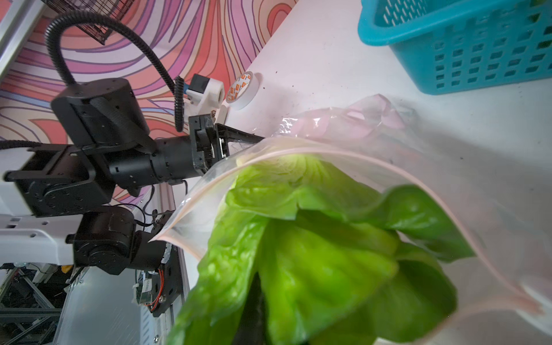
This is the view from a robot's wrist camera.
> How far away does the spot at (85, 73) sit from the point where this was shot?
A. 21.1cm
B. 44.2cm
B.
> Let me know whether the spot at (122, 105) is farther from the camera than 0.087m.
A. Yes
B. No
A.
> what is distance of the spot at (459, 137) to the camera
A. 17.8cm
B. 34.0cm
A.
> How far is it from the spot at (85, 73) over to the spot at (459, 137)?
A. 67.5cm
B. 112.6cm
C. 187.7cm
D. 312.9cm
A.
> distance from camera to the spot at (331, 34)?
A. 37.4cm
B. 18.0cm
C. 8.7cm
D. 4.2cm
A.
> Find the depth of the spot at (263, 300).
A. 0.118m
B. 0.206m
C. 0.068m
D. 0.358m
C.
